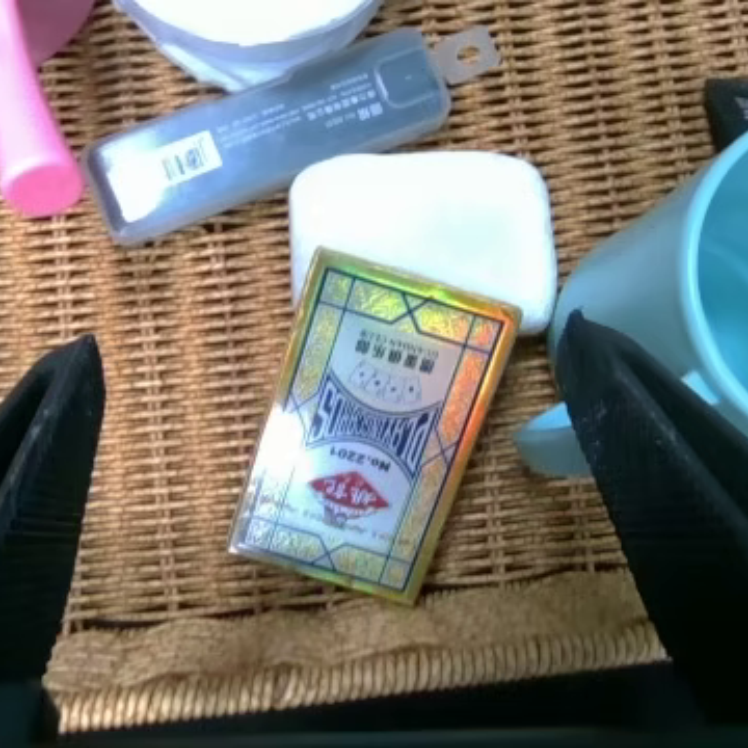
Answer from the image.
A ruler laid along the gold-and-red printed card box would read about 10.0 cm.
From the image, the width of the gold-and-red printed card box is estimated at 6.3 cm.
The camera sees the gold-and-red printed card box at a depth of 21.1 cm.
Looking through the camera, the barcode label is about 22.8 cm away.
